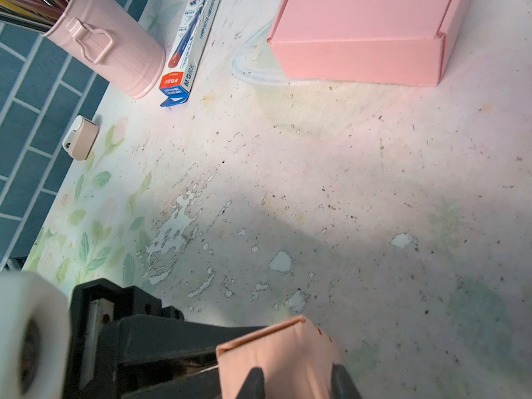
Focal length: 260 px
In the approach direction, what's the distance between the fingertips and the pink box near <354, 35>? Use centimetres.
17.9cm
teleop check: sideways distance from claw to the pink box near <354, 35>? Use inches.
2.0in right
